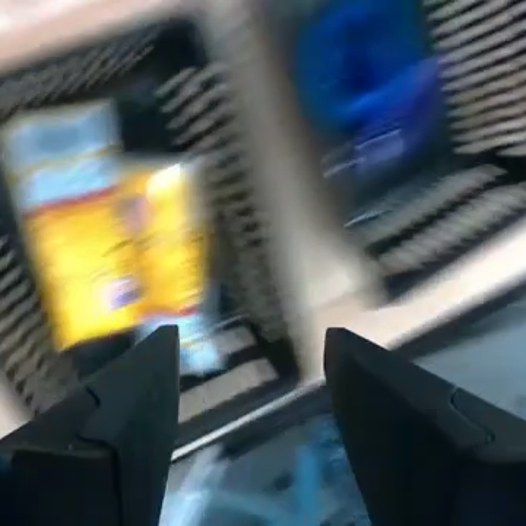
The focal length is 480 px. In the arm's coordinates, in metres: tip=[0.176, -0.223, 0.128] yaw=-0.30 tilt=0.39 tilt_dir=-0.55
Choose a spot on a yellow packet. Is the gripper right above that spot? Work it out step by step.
Yellow packet: pixel (116, 233)
Going straight down, the gripper lands at: (144, 221)
Gap right in the picture ≈ -0.011 m
Gap up in the picture ≈ -0.005 m
Picture right, in the arm's axes = (cos(yaw), sin(yaw)) = (cos(-0.30), sin(-0.30)) = (0.955, -0.296)
Picture up, in the arm's axes = (-sin(yaw), cos(yaw)) = (0.296, 0.955)
Move = gap right × picture right + gap up × picture up = -0.011 × (0.955, -0.296) + (-0.005) × (0.296, 0.955) = (-0.012, -0.002) m
New position = tip + move = (0.176, -0.223) + (-0.012, -0.002) = (0.164, -0.225) m
Length of the move = √((-0.012)² + (-0.002)²) = 0.012 m
Lined up (within 0.02 m)? 0.012 < 0.02, so yes
